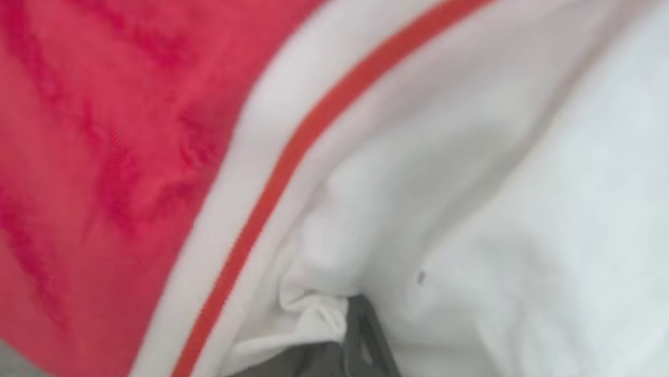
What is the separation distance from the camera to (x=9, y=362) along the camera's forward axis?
0.089 m

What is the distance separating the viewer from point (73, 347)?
0.280ft

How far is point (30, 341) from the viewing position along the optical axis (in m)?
0.089

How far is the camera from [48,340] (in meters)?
0.088

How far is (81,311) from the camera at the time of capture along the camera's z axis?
0.085m

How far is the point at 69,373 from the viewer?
88 millimetres

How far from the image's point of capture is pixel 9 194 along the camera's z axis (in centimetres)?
8.8
